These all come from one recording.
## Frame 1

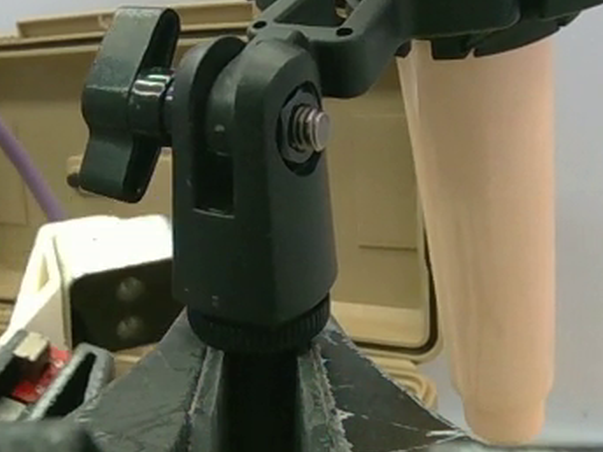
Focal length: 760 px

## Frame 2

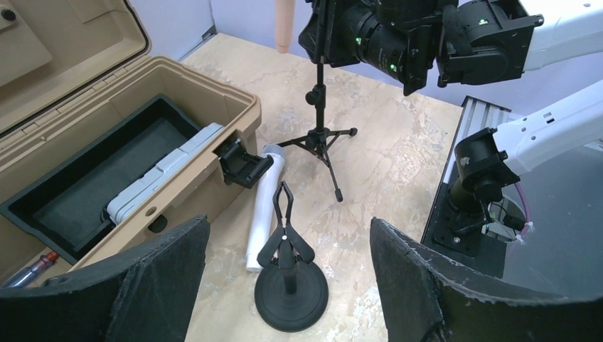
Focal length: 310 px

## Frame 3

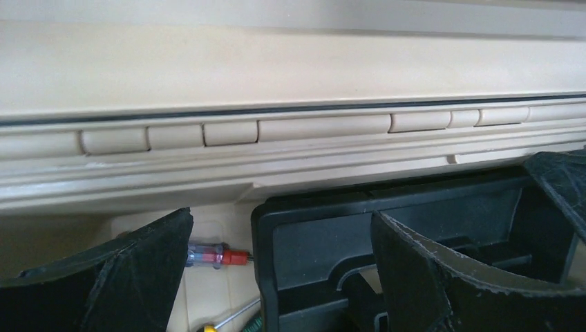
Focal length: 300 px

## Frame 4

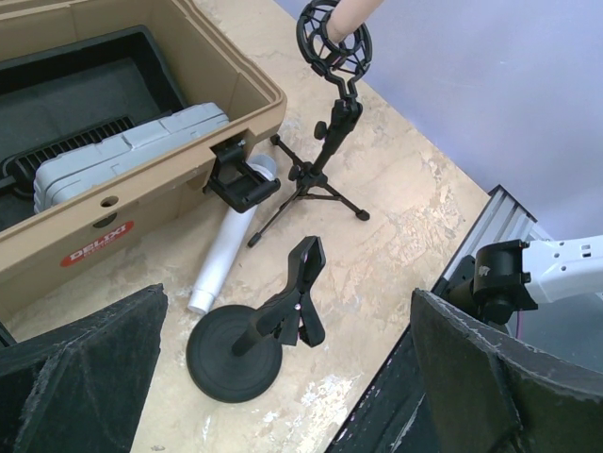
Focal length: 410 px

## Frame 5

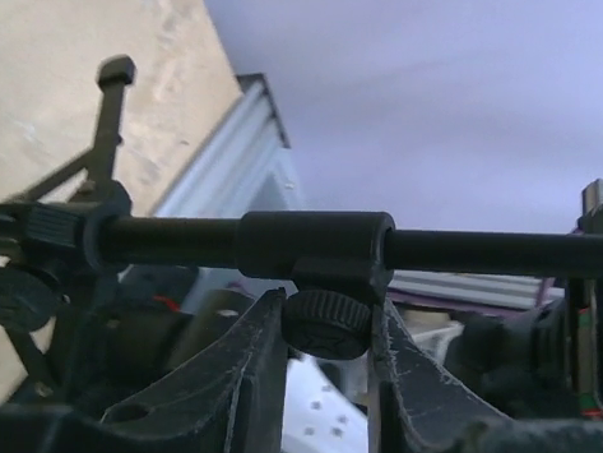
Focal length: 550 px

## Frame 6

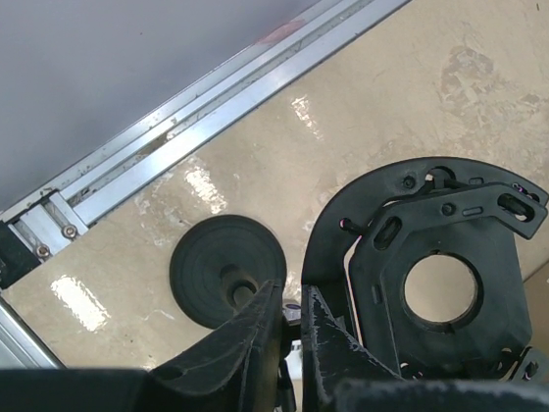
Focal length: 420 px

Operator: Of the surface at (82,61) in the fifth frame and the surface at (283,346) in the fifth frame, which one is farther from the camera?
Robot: surface at (82,61) in the fifth frame
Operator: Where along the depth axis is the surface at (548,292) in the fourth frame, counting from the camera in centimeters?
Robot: 45.2
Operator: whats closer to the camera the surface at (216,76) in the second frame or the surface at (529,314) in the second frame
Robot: surface at (529,314) in the second frame
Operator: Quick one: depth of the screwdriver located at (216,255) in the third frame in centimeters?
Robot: 25.9
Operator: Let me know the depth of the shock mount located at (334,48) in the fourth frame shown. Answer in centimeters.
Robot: 43.2
